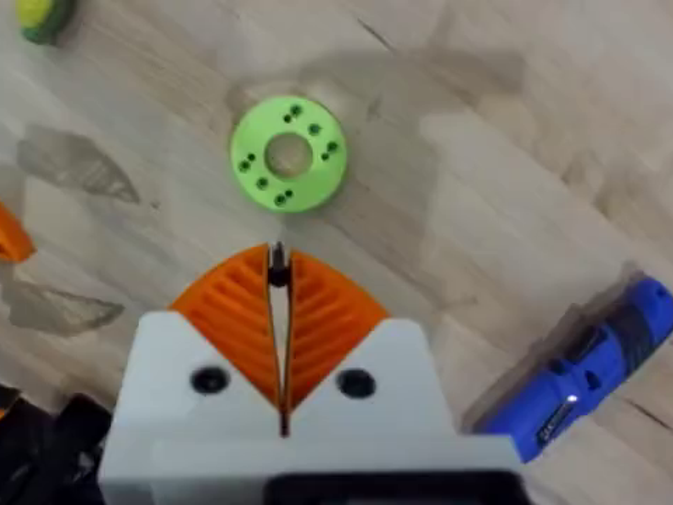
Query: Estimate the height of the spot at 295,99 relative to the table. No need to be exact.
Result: 2 cm
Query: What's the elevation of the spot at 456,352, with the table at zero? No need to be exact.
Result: 0 cm
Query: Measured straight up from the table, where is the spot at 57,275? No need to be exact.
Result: 0 cm
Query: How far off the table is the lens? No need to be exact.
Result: 41 cm
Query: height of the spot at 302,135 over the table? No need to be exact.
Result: 2 cm
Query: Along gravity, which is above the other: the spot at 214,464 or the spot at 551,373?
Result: The spot at 214,464
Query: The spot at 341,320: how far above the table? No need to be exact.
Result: 29 cm
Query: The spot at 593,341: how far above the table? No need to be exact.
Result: 3 cm
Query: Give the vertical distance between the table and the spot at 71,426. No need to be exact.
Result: 4 cm
